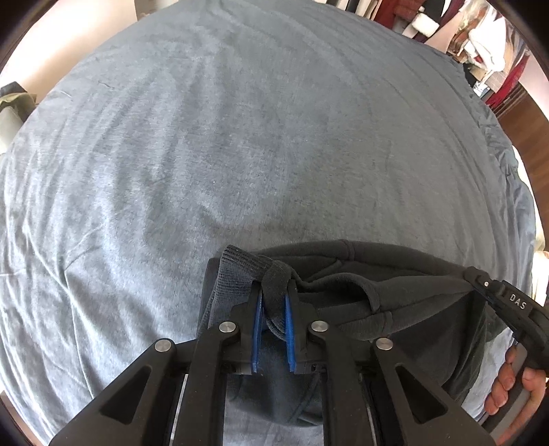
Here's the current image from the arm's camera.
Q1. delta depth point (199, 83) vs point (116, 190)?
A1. Just about 53 mm.

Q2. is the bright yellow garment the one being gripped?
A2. The garment is dark grey, not yellow.

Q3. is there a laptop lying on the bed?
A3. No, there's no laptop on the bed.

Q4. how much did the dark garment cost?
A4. Can't tell the price from a photo.

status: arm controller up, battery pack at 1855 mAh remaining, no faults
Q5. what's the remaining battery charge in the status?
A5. 1855 mAh

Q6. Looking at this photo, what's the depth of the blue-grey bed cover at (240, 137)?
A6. 209 mm.

